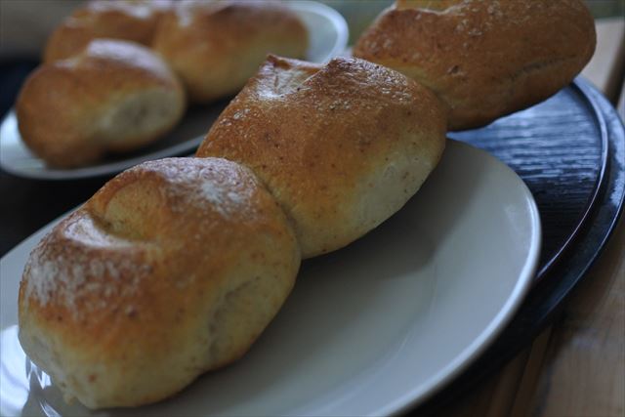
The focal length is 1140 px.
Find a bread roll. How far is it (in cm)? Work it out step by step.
Pixel: (155, 281)
Edges: (34, 361), (274, 203)
Size in the image = sqrt((274 - 34)^2 + (361 - 203)^2) = 287 px
Real size ≈ 7.5 cm
Depth = focal length * real size / size in the image = 1140 * 7.5 / 287 = 29.8 cm
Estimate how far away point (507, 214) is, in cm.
32.3
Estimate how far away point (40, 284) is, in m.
0.302
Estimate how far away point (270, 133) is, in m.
0.335
